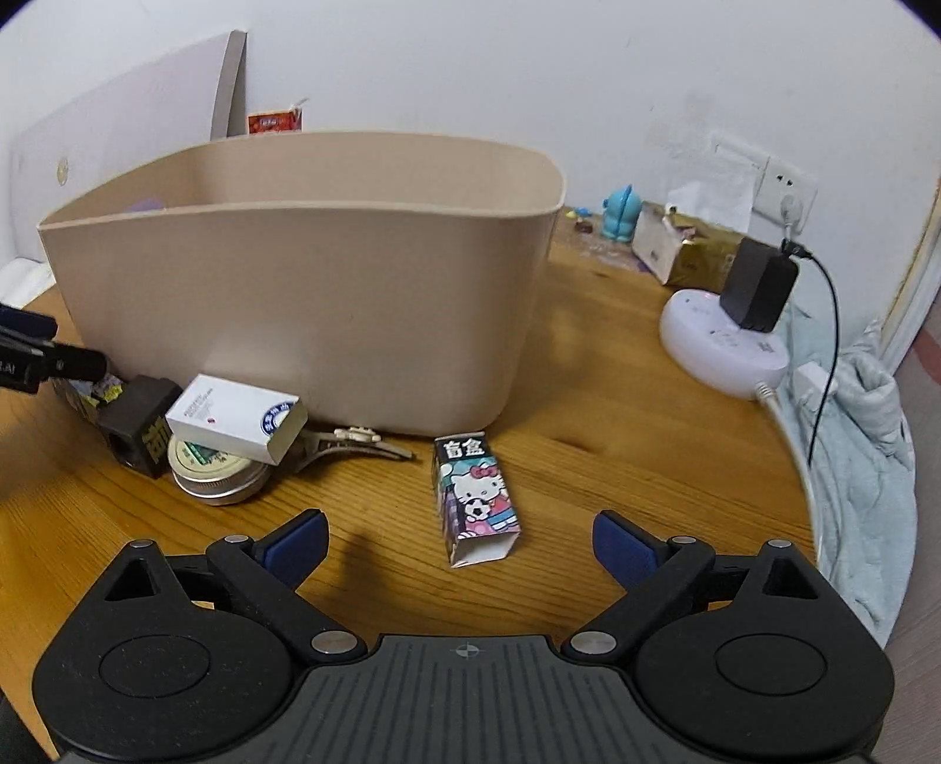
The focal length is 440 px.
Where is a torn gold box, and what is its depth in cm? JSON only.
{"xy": [686, 250], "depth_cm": 37.6}
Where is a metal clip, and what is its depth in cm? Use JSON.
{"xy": [353, 444], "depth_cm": 19.8}
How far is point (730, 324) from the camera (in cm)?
29.9
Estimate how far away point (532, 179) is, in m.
0.263
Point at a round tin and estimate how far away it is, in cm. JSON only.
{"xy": [219, 473], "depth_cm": 16.3}
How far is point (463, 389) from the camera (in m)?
0.185
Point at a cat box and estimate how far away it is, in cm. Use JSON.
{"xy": [475, 500], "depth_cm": 16.7}
